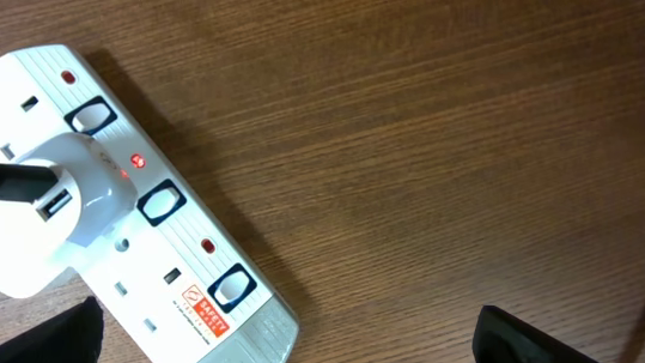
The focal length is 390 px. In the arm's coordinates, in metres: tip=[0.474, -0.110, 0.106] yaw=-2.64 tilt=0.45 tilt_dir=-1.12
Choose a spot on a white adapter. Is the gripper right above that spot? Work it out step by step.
White adapter: at (23, 236)
Where the gripper would land: (283, 249)
Gap right in the image ≈ -0.106 m
Gap up in the image ≈ 0.013 m
Image right, in the arm's axes = (cos(yaw), sin(yaw)) = (cos(-2.64), sin(-2.64)) = (-0.877, -0.481)
Image up, in the arm's axes = (-sin(yaw), cos(yaw)) = (0.481, -0.877)
Move = gap right · image right + gap up · image up = -0.106 · (-0.877, -0.481) + 0.013 · (0.481, -0.877) = (0.099, 0.040) m
New position = tip + move = (0.474, -0.110) + (0.099, 0.040) = (0.573, -0.070) m
Distance to move = √(0.099² + 0.040²) = 0.107 m
Lined up (within 0.02 m)? 0.107 ≥ 0.02, so no
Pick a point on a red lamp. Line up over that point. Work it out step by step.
Red lamp: at (137, 161)
Where the gripper would land: (283, 249)
Gap right in the image ≈ -0.073 m
Gap up in the image ≈ 0.046 m
Image right, in the arm's axes = (cos(yaw), sin(yaw)) = (cos(-2.64), sin(-2.64)) = (-0.877, -0.481)
Image up, in the arm's axes = (-sin(yaw), cos(yaw)) = (0.481, -0.877)
Move = gap right · image right + gap up · image up = -0.073 · (-0.877, -0.481) + 0.046 · (0.481, -0.877) = (0.086, -0.005) m
New position = tip + move = (0.474, -0.110) + (0.086, -0.005) = (0.560, -0.115) m
Distance to move = √(0.086² + (-0.005)²) = 0.086 m
Lined up to begin with (within 0.02 m)? 0.086 ≥ 0.02, so no
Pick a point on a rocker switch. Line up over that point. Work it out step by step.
Rocker switch: at (158, 203)
Where the gripper would land: (283, 249)
Gap right in the image ≈ -0.061 m
Gap up in the image ≈ 0.026 m
Image right, in the arm's axes = (cos(yaw), sin(yaw)) = (cos(-2.64), sin(-2.64)) = (-0.877, -0.481)
Image up, in the arm's axes = (-sin(yaw), cos(yaw)) = (0.481, -0.877)
Move = gap right · image right + gap up · image up = -0.061 · (-0.877, -0.481) + 0.026 · (0.481, -0.877) = (0.066, 0.007) m
New position = tip + move = (0.474, -0.110) + (0.066, 0.007) = (0.540, -0.103) m
Distance to move = √(0.066² + 0.007²) = 0.066 m
Lined up to begin with (within 0.02 m)? 0.066 ≥ 0.02, so no
